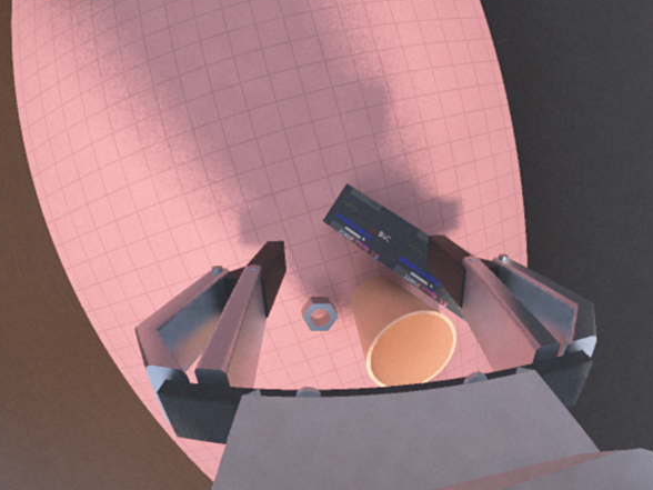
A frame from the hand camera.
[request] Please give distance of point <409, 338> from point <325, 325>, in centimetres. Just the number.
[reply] 8.6
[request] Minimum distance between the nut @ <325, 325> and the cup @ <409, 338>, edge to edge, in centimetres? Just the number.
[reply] 1.6
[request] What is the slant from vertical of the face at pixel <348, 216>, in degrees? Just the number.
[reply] 50
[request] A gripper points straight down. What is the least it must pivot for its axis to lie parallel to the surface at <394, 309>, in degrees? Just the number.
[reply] 7
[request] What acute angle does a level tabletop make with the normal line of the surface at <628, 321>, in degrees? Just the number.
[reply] 0
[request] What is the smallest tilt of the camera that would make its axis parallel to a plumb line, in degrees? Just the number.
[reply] 19
